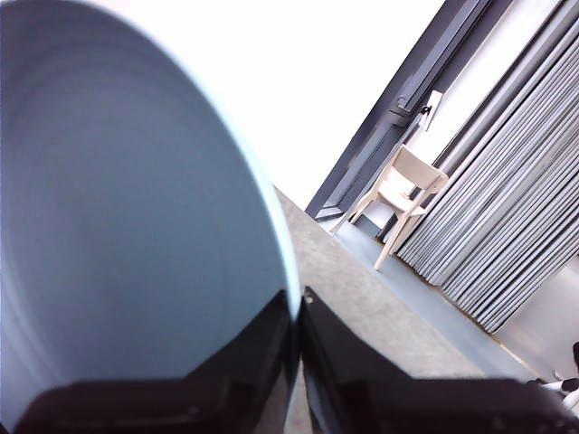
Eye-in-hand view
Question: Checking: how far is the point at column 310, row 165 from my camera right now? Roughly is fine.
Answer: 141 cm

Question: Give the depth of the point at column 153, row 390 relative to the camera. Roughly is fine.
Answer: 6 cm

Question: Quick check: how far is the point at column 147, row 139 from the point at column 167, row 97? Roughly is fine.
Answer: 2 cm

Question: How far into the scene is the point at column 167, row 97, counting from the camera? Roughly is fine.
Answer: 14 cm

Question: Give me the difference in range between the point at column 371, row 305 and the point at column 147, row 139, the first being farther. Roughly is fine.
Answer: 60 cm

Question: Is the point at column 223, row 114 nearer the camera than the point at column 183, row 224, or is it the reverse?
Answer: the point at column 223, row 114

